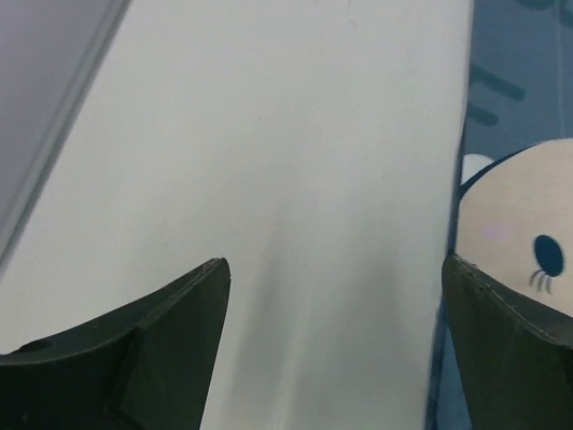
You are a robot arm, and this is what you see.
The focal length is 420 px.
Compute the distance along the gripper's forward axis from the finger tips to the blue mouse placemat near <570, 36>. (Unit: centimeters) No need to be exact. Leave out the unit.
15
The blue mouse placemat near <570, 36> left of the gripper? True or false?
false
